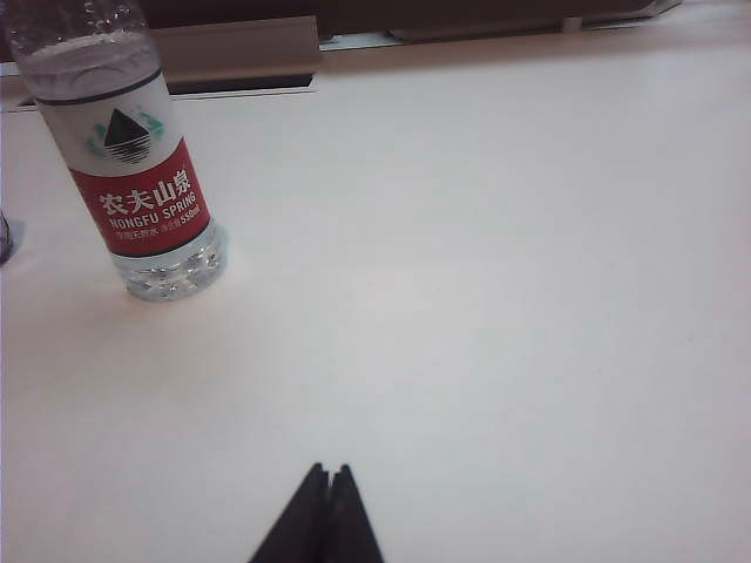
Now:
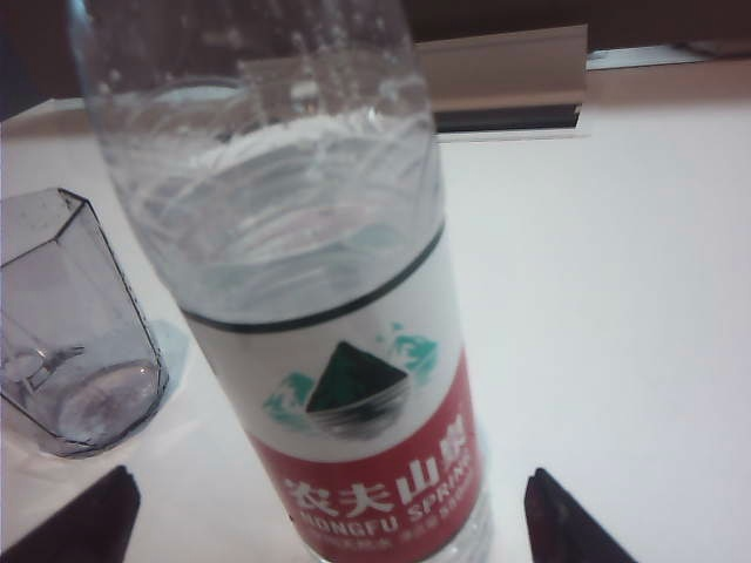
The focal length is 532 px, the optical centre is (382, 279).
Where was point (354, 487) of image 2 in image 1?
[133, 192]
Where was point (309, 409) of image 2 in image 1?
[105, 144]
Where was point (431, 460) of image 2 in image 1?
[169, 184]
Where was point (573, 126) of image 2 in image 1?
[307, 85]
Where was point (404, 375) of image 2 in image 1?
[147, 132]
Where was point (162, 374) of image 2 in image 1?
[8, 234]
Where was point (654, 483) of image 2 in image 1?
[308, 235]
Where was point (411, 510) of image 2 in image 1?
[164, 211]
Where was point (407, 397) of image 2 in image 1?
[151, 144]
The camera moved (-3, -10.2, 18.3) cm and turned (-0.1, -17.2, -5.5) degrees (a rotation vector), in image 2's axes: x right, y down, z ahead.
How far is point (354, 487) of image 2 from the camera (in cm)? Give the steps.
Same point in image 1: (133, 192)
Lens distortion: small
With the camera's turn undone = (133, 192) rotated by (0.1, 17.2, 5.5) degrees = (317, 184)
Disparity in y = 184 - 487 = -303 px
Pixels from centre = 184 - 279 = -95 px
Depth = (focal length * move down - pixels from centre * move ahead) / disparity = (532 * (-10.2) - (-95) * 18.3) / (-303) = (-5426.4 - (-1738.5)) / (-303) = -3687.9 / (-303) = 12.2 cm
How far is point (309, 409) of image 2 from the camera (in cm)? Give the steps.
Same point in image 1: (105, 144)
Lens distortion: small
With the camera's turn undone = (105, 144) rotated by (0.1, 17.2, 5.5) degrees = (297, 140)
Disparity in y = 140 - 409 = -269 px
Pixels from centre = 140 - 279 = -139 px
Depth = (focal length * move down - pixels from centre * move ahead) / disparity = (532 * (-10.2) - (-139) * 18.3) / (-269) = (-5426.4 - (-2543.7)) / (-269) = -2882.7 / (-269) = 10.7 cm
